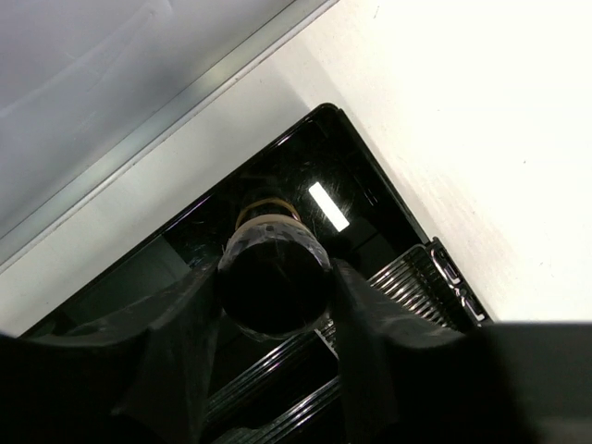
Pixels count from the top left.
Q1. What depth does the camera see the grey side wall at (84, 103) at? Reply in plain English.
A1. The grey side wall at (84, 103) lies at roughly 170 mm from the camera.

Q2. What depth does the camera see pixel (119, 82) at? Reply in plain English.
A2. Pixel (119, 82) lies at roughly 176 mm from the camera.

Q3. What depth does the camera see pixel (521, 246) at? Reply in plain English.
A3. Pixel (521, 246) lies at roughly 249 mm from the camera.

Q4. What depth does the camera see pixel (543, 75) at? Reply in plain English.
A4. Pixel (543, 75) lies at roughly 230 mm from the camera.

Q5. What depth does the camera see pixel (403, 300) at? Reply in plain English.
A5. Pixel (403, 300) lies at roughly 235 mm from the camera.

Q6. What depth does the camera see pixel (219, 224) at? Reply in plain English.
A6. Pixel (219, 224) lies at roughly 224 mm from the camera.

